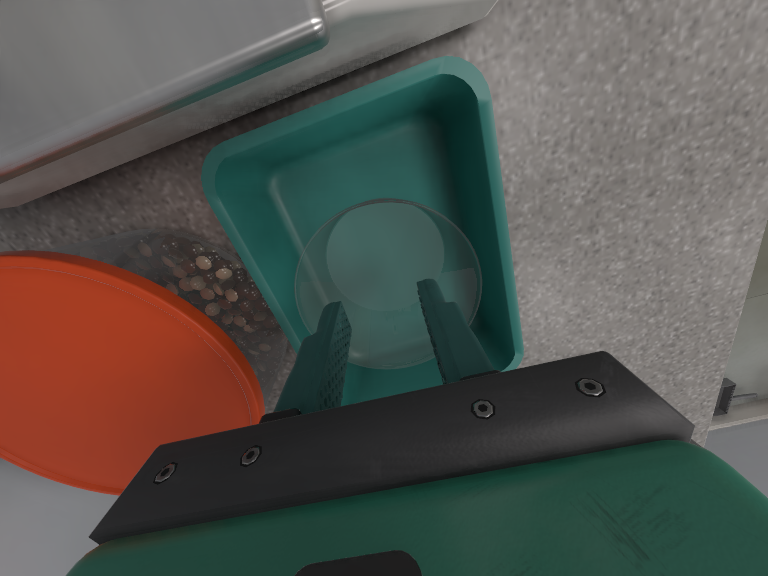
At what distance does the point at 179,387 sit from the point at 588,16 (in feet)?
1.086

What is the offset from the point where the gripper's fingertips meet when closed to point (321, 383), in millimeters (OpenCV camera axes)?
(-21, 23, -57)

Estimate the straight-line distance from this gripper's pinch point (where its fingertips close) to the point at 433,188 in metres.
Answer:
0.103

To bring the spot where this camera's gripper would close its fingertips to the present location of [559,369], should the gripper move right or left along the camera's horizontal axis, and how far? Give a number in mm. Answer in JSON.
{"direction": "right", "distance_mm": 38}

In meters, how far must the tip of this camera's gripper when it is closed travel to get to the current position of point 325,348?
0.049

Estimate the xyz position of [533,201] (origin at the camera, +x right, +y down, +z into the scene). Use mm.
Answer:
(114, -66, 209)

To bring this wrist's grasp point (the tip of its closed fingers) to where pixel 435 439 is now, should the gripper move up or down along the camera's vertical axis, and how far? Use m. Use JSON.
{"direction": "down", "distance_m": 0.019}

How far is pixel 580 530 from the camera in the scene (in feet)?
0.116

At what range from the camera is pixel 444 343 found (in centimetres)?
9.6

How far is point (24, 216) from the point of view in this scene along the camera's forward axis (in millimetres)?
206

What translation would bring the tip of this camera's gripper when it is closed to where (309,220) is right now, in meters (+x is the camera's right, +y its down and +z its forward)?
(-0.056, -0.062, 0.057)

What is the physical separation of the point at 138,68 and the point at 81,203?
18.7 centimetres

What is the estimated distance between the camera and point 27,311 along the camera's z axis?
0.141 m

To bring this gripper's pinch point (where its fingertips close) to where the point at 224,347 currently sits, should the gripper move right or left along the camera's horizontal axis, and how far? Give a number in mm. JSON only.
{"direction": "left", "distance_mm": 88}

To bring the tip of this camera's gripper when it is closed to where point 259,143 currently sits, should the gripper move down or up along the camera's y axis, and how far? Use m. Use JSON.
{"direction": "up", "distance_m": 0.084}

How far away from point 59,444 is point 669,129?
0.469 metres

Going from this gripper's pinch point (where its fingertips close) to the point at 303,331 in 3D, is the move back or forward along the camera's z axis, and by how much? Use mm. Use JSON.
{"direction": "forward", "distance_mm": 49}

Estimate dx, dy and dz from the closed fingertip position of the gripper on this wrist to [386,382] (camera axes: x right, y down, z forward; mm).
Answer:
(3, 71, 83)

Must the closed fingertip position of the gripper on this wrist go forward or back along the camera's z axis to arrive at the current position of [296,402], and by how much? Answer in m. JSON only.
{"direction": "back", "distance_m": 0.065}

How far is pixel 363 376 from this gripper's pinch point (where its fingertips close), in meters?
0.119
